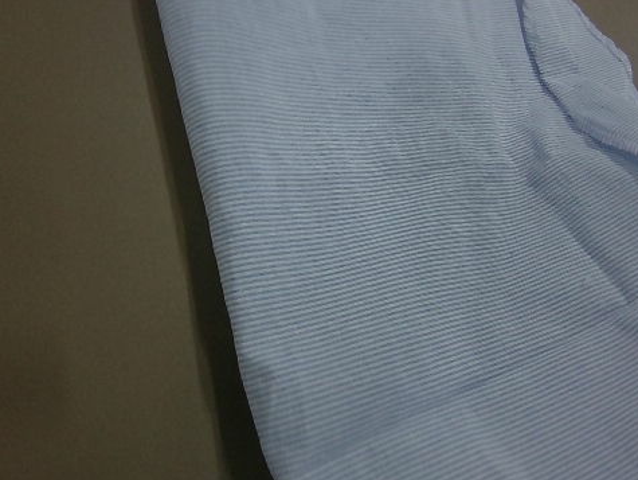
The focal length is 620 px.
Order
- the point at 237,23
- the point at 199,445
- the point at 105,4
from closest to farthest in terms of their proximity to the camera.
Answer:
the point at 199,445
the point at 105,4
the point at 237,23

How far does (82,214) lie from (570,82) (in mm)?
347

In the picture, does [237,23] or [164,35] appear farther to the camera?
[237,23]

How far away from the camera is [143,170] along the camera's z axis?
266mm

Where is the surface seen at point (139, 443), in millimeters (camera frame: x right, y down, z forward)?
(-69, 78, 240)

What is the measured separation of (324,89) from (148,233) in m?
0.122

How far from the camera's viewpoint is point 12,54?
24.7cm

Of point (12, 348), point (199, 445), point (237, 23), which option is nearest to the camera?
point (12, 348)

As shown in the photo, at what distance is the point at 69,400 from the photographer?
23.1cm

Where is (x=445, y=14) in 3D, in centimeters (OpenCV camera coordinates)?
(8.0, -14.3, 39.5)

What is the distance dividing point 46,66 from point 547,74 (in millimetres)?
327

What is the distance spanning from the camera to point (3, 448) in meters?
0.216

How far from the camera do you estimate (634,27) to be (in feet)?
1.805

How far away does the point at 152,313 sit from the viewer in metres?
0.254

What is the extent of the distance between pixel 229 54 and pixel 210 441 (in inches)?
6.89

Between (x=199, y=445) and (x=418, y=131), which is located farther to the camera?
(x=418, y=131)

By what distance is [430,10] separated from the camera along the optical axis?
0.388 metres

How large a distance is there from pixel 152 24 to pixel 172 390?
0.540 ft

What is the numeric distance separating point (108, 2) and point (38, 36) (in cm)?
3.8

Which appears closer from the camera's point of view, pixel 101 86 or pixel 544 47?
pixel 101 86

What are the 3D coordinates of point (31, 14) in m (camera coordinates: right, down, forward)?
(-0.121, -0.095, 0.255)

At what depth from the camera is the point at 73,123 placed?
25.4cm

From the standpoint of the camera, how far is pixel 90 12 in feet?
0.885
